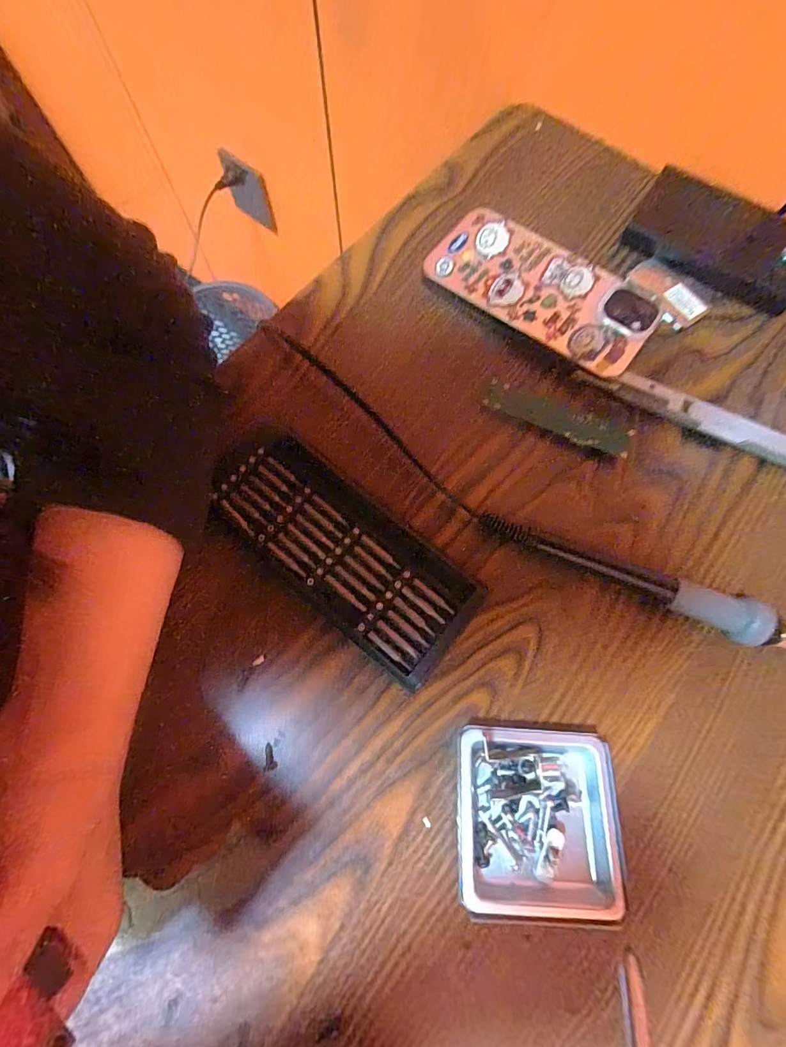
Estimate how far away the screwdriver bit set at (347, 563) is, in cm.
22.1
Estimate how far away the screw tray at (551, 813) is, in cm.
18.9
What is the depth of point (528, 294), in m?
0.251
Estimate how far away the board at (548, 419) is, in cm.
24.3
